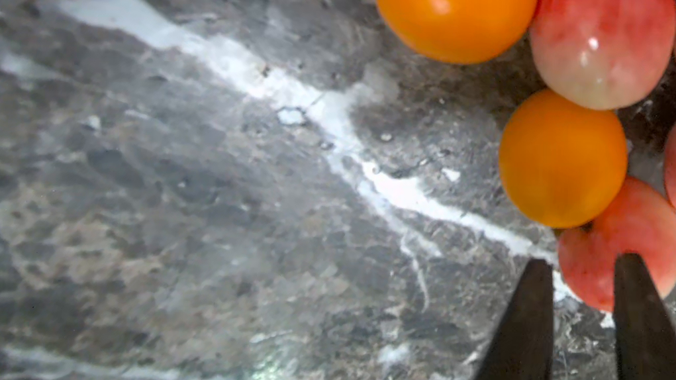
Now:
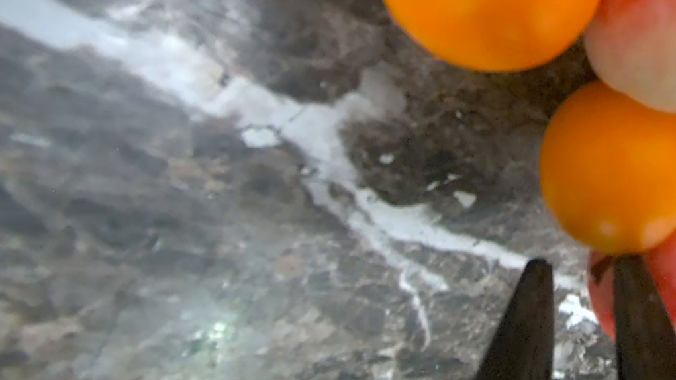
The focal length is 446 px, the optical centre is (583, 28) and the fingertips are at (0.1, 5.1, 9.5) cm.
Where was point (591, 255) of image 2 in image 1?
[553, 228]
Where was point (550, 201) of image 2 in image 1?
[506, 180]
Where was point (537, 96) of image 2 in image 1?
[506, 88]
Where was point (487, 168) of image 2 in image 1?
[468, 148]
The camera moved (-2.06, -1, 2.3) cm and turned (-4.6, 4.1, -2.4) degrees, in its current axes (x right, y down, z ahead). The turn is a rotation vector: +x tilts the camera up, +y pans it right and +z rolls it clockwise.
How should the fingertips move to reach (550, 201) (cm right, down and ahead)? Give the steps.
Match in image 1: (506, 180)
Lens distortion: small
Corrected for the turn = (506, 180) rotated by (4.6, -4.1, 2.4) degrees = (469, 139)
Parallax in x = 469 - 550 = -81 px
Pixels from centre = 469 - 583 = -114 px
Depth = (focal length * move right - pixels from centre * move ahead) / parallax = (446 * (-2.06) - (-114) * 2.3) / (-81) = (-918.76 - (-262.2)) / (-81) = -656.56 / (-81) = 8.1 cm
Right of the camera ~ -0.6 cm
Down from the camera ~ 2.9 cm
Offset = (right, down, depth) - fingertips = (-0.6, 2.9, 8.1) - (0.1, 5.1, 9.5) = (-0.7, -2.2, -1.4) cm
Would closing now pinch that exact spot? no
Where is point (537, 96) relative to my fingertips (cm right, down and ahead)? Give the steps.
Match in image 1: (506, 88)
Lens distortion: small
Corrected for the turn = (506, 88) rotated by (4.6, -4.1, 2.4) degrees = (472, 49)
Parallax in x = 472 - 537 = -65 px
Pixels from centre = 472 - 583 = -111 px
Depth = (focal length * move right - pixels from centre * move ahead) / parallax = (446 * (-2.06) - (-111) * 2.3) / (-65) = (-918.76 - (-255.3)) / (-65) = -663.46 / (-65) = 10.2 cm
Right of the camera = (x - centre x) * depth / focal length = (537 - 583) * 10.2 / 446 = -1.1 cm
Down from the camera = (y - centre y) * depth / focal length = (96 - 28) * 10.2 / 446 = 1.6 cm
Offset = (right, down, depth) - fingertips = (-1.1, 1.6, 10.2) - (0.1, 5.1, 9.5) = (-1.2, -3.5, 0.7) cm
Would closing now pinch that exact spot? no
